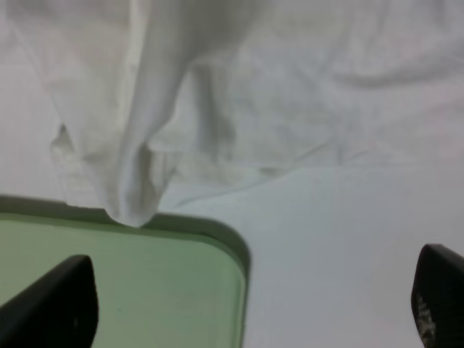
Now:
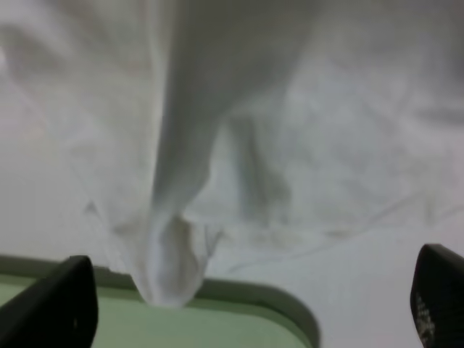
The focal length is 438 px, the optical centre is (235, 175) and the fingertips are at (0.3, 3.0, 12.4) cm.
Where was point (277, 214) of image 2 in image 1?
[224, 151]
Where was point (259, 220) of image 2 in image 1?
[211, 153]
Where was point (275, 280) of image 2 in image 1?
[215, 215]
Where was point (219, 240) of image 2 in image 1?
[172, 176]
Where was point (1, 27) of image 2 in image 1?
out of view
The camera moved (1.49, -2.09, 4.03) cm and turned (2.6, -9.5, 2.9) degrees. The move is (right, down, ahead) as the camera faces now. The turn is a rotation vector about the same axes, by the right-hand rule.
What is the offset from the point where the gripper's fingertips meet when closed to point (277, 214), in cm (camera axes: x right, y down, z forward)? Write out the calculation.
In image 1: (224, 151)
Lens distortion: small
Corrected for the turn = (224, 151) rotated by (-2.6, 9.5, -2.9) degrees = (296, 170)
Disparity in y = 170 - 214 = -44 px
Pixels from centre = 170 - 175 = -5 px
Depth = (focal length * move down - pixels from centre * move ahead) / disparity = (438 * (-2.09) - (-5) * 4.03) / (-44) = (-915.42 - (-20.15)) / (-44) = -895.27 / (-44) = 20.3 cm
Right of the camera = (x - centre x) * depth / focal length = (277 - 235) * 20.3 / 438 = 1.9 cm
Down from the camera = (y - centre y) * depth / focal length = (214 - 175) * 20.3 / 438 = 1.8 cm
From the fingertips = (right, down, depth) - fingertips = (1.9, 1.8, 20.3) - (0.3, 3.0, 12.4) = (1.6, -1.2, 7.9) cm
Between the fingers? no
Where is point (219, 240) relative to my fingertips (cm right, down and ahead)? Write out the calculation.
In image 1: (172, 176)
Lens distortion: small
Corrected for the turn = (172, 176) rotated by (-2.6, 9.5, -2.9) degrees = (246, 197)
Disparity in y = 197 - 240 = -43 px
Pixels from centre = 197 - 175 = 22 px
Depth = (focal length * move down - pixels from centre * move ahead) / disparity = (438 * (-2.09) - 22 * 4.03) / (-43) = (-915.42 - 88.66) / (-43) = -1004.08 / (-43) = 23.4 cm
Right of the camera = (x - centre x) * depth / focal length = (219 - 235) * 23.4 / 438 = -0.9 cm
Down from the camera = (y - centre y) * depth / focal length = (240 - 175) * 23.4 / 438 = 3.5 cm
From the fingertips = (right, down, depth) - fingertips = (-0.9, 3.5, 23.4) - (0.3, 3.0, 12.4) = (-1.2, 0.5, 11.0) cm
Between the fingers? no
